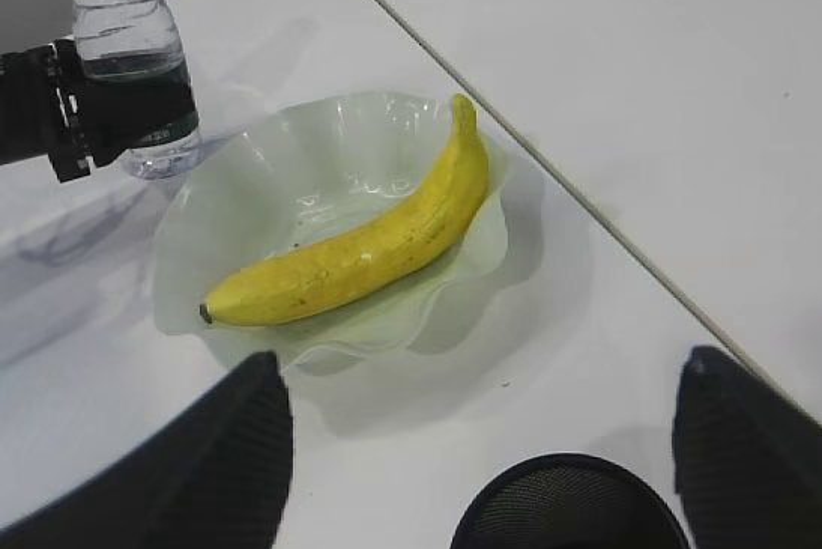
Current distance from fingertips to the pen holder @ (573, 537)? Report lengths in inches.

9.1in from the fingertips.

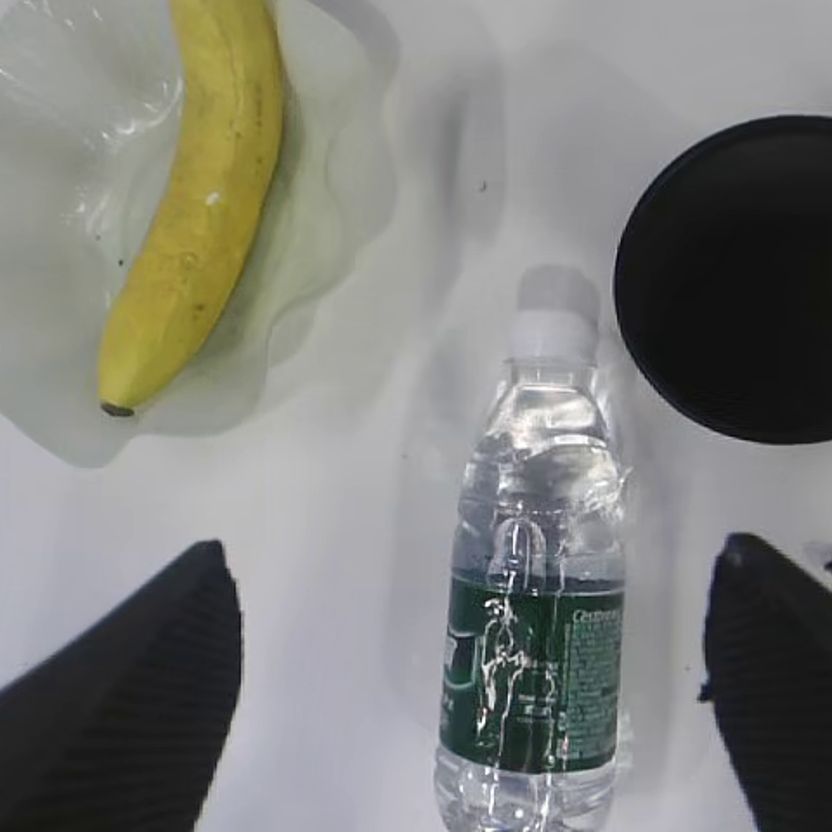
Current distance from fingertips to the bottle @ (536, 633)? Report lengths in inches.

6.3in from the fingertips.

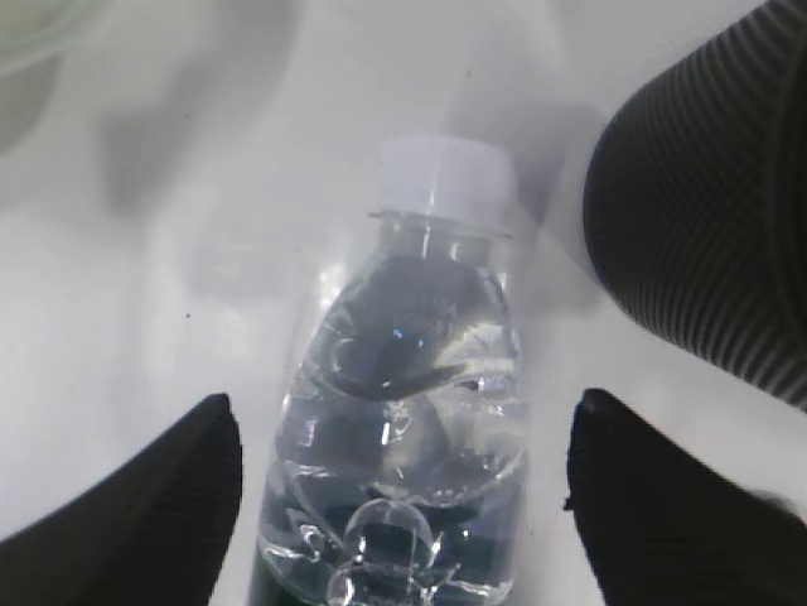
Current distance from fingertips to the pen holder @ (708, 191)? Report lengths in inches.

2.6in from the fingertips.

